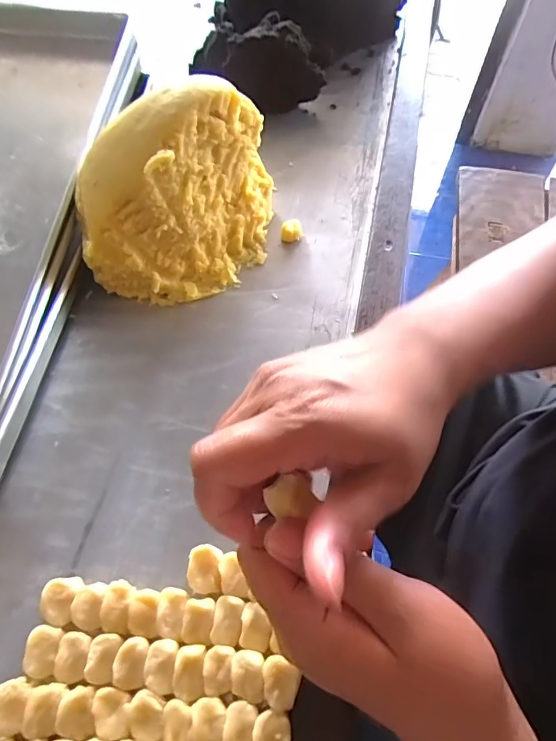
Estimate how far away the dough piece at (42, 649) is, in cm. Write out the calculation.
Edges: (48, 625), (33, 680)
True size ≈ 3.3 cm
Apparent size = √((48 − 33)² + (680 − 625)²) = 57 px
Focal length ≈ 450 px
Distance from the camera = focal length × true size ÷ apparent size = 450 × 3.3 ÷ 57 = 26.1 cm
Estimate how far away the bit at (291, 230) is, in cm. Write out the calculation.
Edges: (291, 219), (291, 243)
True size ≈ 2.4 cm
Apparent size = 243 − 219 = 24 px
Distance from the camera = focal length × true size ÷ apparent size = 450 × 2.4 ÷ 24 = 45.0 cm
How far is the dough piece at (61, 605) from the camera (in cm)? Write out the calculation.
Edges: (74, 576), (54, 626)
True size ≈ 3.3 cm
Apparent size = √((74 − 54)² + (626 − 576)²) = 54 px
Distance from the camera = focal length × true size ÷ apparent size = 450 × 3.3 ÷ 54 = 27.5 cm
